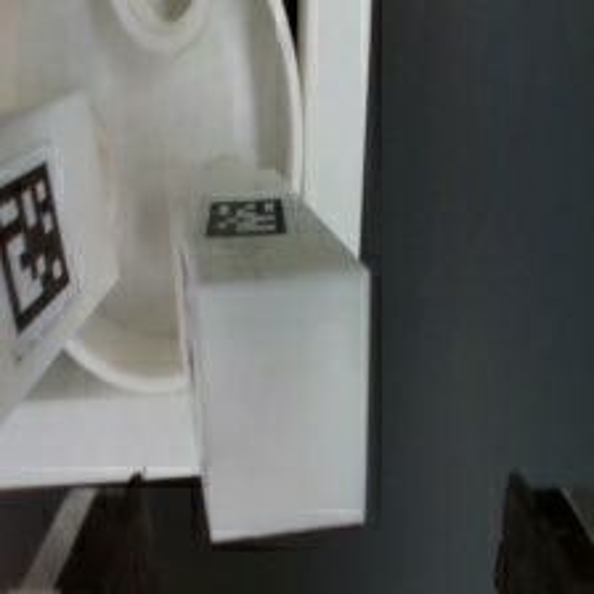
The depth of the spot at pixel (9, 303) is 9.6cm.
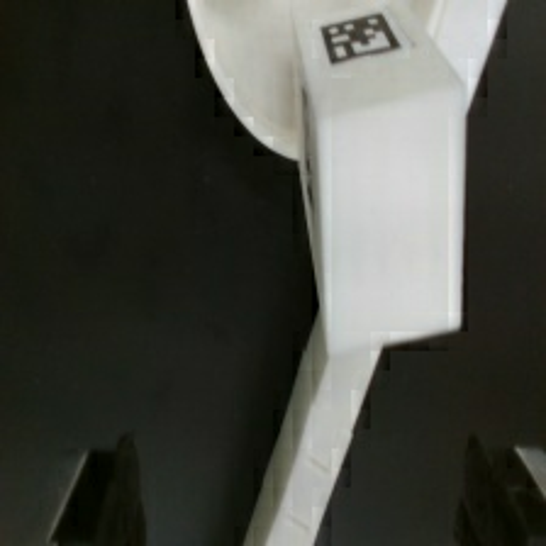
The depth of the spot at pixel (218, 137) is 17.9cm.
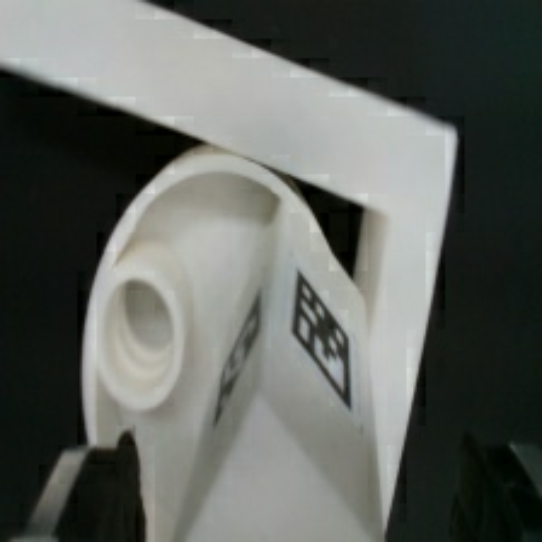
The depth of the spot at pixel (100, 279) is 13.6cm.
